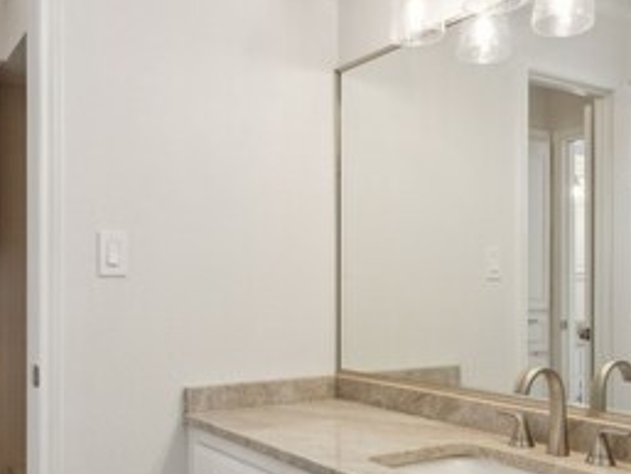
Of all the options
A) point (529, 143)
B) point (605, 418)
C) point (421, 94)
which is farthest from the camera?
point (421, 94)

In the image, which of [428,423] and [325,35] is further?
[325,35]

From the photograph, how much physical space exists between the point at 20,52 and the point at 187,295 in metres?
1.52

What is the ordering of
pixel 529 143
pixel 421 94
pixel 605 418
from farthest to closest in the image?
pixel 421 94, pixel 529 143, pixel 605 418

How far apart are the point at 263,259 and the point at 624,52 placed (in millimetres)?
1121

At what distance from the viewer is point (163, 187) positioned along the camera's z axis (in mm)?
2045

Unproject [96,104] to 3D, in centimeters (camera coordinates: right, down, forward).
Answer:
(-57, -34, 195)

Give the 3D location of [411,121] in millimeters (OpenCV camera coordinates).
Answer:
(280, -330, 2174)

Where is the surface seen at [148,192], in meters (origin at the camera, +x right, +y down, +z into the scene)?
(-0.45, -0.11, 2.02)

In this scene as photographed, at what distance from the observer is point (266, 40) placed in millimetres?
2264

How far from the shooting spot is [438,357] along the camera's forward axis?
204 cm

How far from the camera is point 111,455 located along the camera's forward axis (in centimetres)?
192

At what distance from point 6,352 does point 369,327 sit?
183 cm

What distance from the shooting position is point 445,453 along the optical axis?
5.37ft

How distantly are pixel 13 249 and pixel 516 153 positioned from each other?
234 cm

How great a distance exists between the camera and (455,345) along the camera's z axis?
2004mm

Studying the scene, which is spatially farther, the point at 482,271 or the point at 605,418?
the point at 482,271

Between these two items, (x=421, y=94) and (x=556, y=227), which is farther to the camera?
(x=421, y=94)

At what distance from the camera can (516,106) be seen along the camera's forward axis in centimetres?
186

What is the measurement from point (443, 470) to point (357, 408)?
1.69 feet

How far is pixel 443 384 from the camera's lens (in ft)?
6.60

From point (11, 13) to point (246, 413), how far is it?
2.03 metres

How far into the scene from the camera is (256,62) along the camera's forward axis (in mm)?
2239
